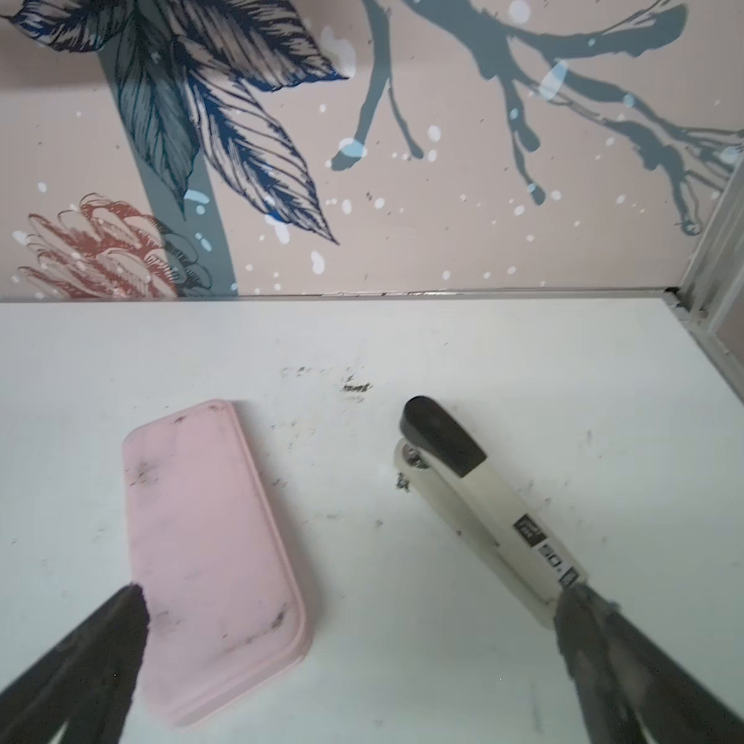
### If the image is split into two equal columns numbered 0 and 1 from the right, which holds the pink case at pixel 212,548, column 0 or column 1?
Column 1.

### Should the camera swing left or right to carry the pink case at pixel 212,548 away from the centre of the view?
Right.

